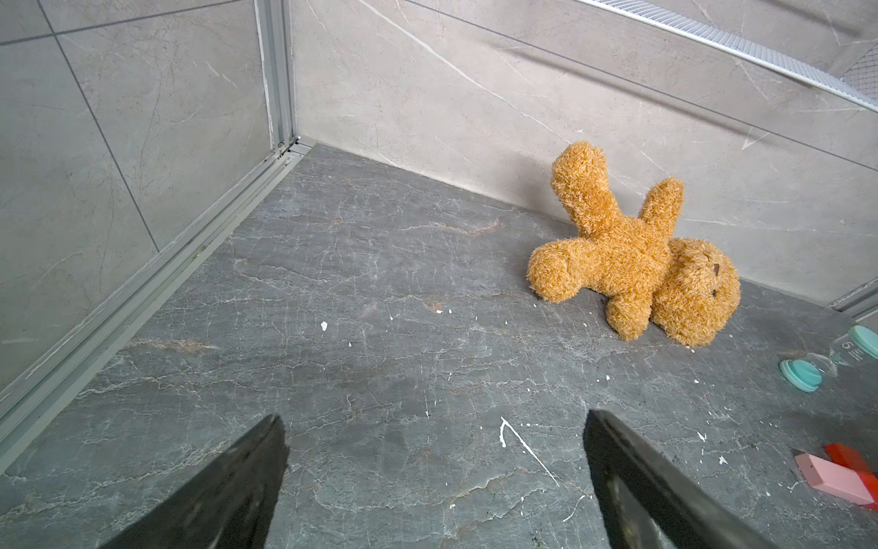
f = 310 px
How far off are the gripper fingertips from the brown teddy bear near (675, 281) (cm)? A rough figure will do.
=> 44
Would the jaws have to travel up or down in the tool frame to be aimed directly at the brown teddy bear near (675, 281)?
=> down
